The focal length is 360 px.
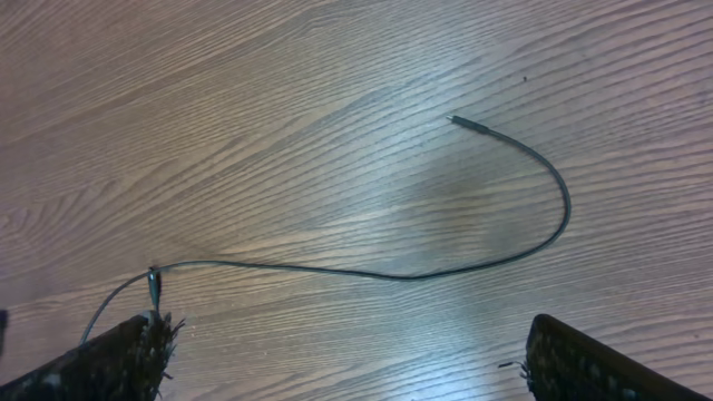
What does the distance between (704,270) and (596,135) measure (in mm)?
155

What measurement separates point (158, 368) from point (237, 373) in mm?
405

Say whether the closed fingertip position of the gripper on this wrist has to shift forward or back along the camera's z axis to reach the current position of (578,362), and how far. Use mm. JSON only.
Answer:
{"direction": "back", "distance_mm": 20}

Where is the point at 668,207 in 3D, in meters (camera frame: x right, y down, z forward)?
(0.287, 0.008, 0.325)

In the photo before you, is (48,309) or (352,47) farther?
(48,309)

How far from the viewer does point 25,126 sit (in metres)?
0.470

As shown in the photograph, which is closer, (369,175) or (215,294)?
(369,175)

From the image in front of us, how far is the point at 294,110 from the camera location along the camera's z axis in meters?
0.390

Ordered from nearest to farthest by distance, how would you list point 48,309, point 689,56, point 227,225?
point 689,56 → point 227,225 → point 48,309

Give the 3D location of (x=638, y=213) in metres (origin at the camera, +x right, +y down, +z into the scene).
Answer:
(0.264, 0.013, 0.331)

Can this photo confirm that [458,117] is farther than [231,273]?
No

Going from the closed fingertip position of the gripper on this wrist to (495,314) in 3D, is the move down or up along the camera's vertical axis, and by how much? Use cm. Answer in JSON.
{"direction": "down", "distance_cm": 8.4}

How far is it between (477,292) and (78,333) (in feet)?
1.724

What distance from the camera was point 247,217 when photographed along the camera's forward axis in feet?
1.364

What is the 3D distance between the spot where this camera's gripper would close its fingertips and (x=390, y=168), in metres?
0.290

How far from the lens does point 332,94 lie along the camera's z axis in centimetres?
37.9

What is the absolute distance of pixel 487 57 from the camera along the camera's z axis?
0.343m

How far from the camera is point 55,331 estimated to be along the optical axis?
49.8 centimetres

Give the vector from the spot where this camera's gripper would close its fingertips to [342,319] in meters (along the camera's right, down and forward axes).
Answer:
(-0.012, 0.100, 0.311)

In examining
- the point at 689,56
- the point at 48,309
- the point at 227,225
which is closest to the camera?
the point at 689,56

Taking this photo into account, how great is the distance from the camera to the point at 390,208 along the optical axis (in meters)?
0.380

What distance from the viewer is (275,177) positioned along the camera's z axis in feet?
1.322

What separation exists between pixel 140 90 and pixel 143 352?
1.424ft

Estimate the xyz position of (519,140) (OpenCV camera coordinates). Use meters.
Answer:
(0.160, -0.056, 0.346)

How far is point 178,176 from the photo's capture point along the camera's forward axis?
0.429 metres

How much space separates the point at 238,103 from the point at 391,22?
0.605 ft

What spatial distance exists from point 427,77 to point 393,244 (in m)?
0.173
